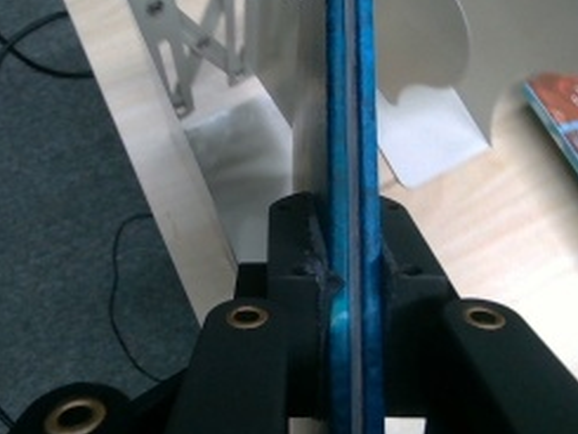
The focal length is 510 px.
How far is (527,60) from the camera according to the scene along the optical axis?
336 mm

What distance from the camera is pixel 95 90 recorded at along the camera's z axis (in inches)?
41.51

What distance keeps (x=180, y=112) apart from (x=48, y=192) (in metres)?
0.73

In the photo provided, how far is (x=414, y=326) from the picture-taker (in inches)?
3.13

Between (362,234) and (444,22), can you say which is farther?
(444,22)

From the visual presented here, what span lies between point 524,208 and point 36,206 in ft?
2.94

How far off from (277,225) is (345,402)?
3.5 cm

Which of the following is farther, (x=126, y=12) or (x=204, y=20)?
(x=126, y=12)

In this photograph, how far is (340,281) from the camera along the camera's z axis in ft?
0.26

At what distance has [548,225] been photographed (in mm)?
408

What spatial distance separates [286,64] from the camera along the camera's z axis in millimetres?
347

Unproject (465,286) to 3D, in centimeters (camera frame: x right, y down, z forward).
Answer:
(13.5, 5.3, 39.1)

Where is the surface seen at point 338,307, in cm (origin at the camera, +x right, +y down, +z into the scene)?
(0.8, 1.4, 7.9)

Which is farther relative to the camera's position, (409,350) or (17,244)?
(17,244)

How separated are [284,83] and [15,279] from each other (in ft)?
2.65

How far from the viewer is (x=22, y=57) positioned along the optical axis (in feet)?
3.46

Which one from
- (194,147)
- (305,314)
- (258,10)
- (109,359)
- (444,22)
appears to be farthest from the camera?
(109,359)

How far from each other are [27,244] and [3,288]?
0.09m

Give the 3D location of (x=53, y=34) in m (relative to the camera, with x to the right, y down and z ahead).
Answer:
(-0.502, -0.390, 1.072)

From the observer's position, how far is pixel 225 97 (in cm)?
40.0

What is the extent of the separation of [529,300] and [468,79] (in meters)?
0.18

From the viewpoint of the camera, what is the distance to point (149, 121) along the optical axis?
1.292 ft

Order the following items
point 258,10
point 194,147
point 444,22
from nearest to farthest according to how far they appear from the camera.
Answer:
point 444,22, point 258,10, point 194,147
